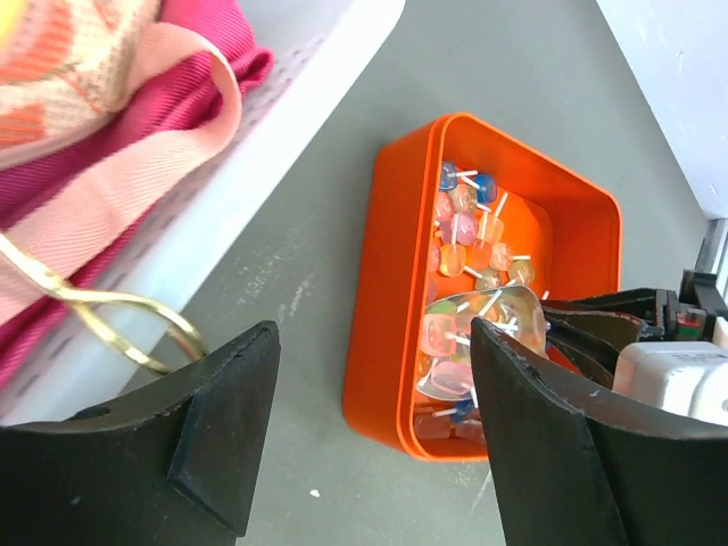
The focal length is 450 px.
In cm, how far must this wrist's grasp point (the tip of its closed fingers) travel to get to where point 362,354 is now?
9.9

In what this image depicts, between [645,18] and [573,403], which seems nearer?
[573,403]

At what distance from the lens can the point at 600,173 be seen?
428mm

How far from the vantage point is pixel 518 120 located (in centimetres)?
36.1

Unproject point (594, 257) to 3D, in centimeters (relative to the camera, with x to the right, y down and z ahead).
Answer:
(17.4, -1.2, 34.2)

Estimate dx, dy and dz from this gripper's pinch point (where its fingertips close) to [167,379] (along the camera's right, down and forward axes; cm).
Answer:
(-4.4, 0.4, -5.4)

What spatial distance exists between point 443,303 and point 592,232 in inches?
6.51

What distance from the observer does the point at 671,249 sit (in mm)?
507

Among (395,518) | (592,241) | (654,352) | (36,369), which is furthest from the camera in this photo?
(592,241)

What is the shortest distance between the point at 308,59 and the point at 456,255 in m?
0.19

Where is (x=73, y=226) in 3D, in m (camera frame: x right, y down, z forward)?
(-0.076, -0.012, 0.113)

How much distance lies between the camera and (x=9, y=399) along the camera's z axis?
0.10 meters

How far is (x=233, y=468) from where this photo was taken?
104 millimetres

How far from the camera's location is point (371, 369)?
23.4 centimetres

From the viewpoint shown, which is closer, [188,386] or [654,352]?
[188,386]

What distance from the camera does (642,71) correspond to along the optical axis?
0.49 meters

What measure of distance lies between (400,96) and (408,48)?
37 millimetres

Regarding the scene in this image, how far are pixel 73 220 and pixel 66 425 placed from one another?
0.07 m

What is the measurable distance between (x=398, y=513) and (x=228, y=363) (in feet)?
0.71

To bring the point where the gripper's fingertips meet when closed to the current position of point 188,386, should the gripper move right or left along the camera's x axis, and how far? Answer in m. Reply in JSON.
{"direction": "left", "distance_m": 0.038}

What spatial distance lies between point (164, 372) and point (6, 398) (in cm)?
3.3

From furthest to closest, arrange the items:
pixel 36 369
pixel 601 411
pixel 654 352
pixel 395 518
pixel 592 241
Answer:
pixel 592 241
pixel 395 518
pixel 654 352
pixel 36 369
pixel 601 411

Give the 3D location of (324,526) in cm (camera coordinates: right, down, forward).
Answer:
(-2.5, 13.9, 24.2)

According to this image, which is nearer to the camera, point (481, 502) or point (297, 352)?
point (297, 352)

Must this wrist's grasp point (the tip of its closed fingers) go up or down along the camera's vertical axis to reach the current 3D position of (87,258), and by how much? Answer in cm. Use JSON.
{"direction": "up", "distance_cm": 2.3}

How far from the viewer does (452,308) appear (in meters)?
0.26

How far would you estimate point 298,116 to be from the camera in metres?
0.13
